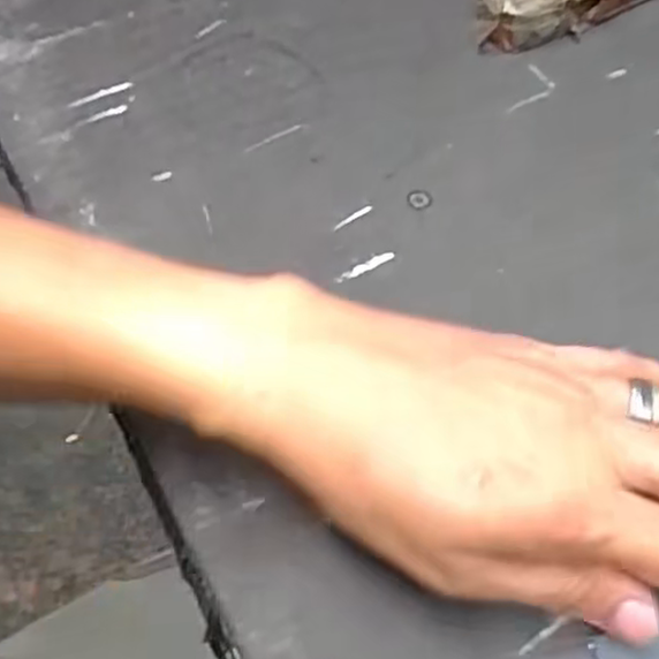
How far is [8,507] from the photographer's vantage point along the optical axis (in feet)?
4.282

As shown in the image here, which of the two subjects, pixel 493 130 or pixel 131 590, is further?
pixel 131 590

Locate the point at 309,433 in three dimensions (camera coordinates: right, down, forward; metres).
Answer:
(-0.005, 0.029, 0.227)

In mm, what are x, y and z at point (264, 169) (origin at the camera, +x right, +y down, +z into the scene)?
(-32, -79, 415)

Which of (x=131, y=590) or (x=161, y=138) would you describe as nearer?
(x=161, y=138)

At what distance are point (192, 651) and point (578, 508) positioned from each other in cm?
35.8

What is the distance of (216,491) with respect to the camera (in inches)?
12.23

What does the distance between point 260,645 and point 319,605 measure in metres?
0.023

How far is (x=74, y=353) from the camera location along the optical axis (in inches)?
10.06

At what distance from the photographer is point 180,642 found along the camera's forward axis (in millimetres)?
504

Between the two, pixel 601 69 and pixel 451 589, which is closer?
pixel 451 589

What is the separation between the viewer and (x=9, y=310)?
262 mm

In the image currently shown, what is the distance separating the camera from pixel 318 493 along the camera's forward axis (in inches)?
9.23

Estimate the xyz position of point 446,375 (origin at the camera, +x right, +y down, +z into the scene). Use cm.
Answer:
(3.4, 1.3, 23.3)

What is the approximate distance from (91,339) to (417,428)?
101 millimetres

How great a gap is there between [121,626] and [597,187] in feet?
1.239

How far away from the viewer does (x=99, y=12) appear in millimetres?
509

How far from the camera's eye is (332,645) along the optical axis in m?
0.272

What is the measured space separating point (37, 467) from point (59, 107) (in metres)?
0.986

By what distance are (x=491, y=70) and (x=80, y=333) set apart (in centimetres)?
29.0

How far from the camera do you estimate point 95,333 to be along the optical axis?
0.823 ft

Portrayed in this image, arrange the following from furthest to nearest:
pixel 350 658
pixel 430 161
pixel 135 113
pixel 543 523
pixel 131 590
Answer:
pixel 131 590, pixel 135 113, pixel 430 161, pixel 350 658, pixel 543 523

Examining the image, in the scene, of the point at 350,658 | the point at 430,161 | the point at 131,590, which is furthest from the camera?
the point at 131,590
